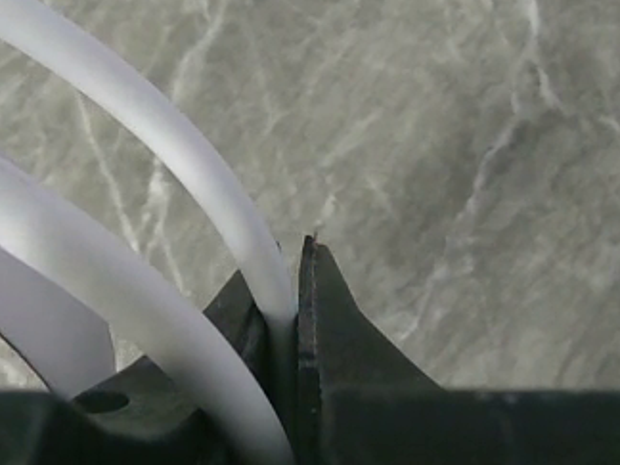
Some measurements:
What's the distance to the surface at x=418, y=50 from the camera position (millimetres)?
About 382 mm from the camera.
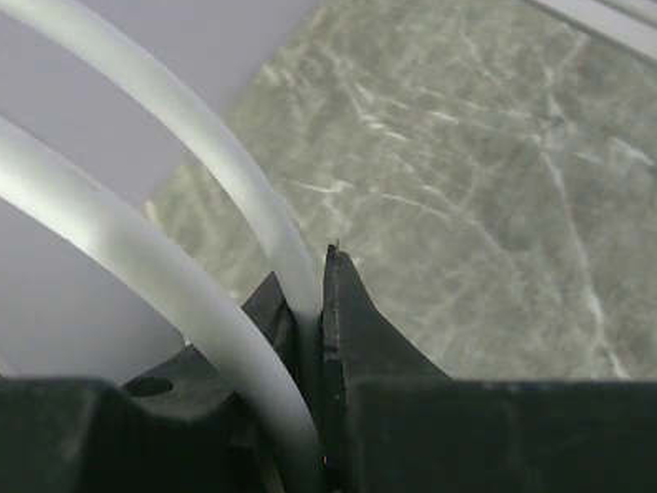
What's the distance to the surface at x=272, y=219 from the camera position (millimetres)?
About 103 mm from the camera.
